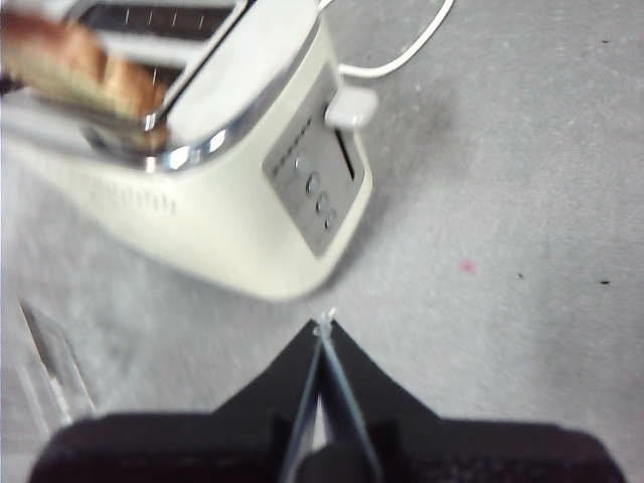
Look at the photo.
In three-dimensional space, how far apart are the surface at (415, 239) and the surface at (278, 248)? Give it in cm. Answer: 12.9 cm
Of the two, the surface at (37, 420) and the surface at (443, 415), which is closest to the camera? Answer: the surface at (443, 415)
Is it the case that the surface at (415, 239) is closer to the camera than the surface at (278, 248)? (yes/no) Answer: no
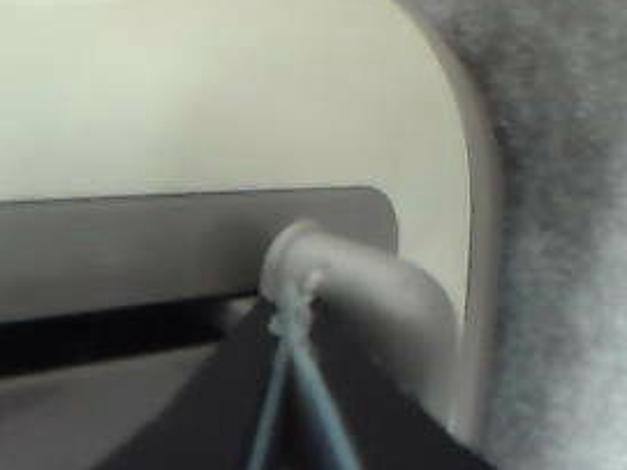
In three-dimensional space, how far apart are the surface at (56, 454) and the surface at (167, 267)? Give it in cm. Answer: 2.7 cm
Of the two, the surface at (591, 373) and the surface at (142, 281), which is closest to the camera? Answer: the surface at (142, 281)
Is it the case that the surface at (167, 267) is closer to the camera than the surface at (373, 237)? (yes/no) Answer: yes
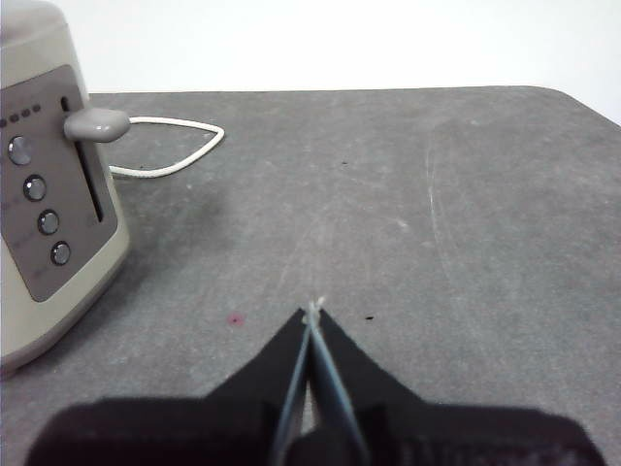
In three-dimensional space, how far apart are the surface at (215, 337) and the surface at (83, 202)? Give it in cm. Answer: 11.6 cm
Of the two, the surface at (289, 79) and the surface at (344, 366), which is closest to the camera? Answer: the surface at (344, 366)
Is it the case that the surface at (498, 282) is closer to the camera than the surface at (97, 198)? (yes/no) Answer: no
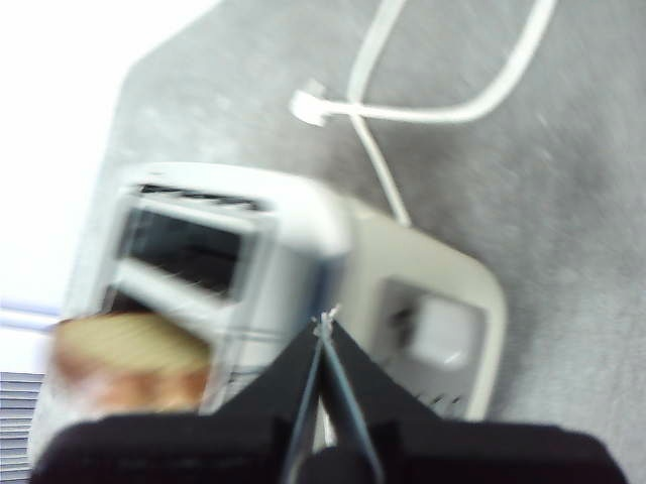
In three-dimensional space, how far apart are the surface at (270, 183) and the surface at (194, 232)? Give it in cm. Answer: 8.0 cm
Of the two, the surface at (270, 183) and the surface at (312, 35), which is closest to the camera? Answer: the surface at (270, 183)
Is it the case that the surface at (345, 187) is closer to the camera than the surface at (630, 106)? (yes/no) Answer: no
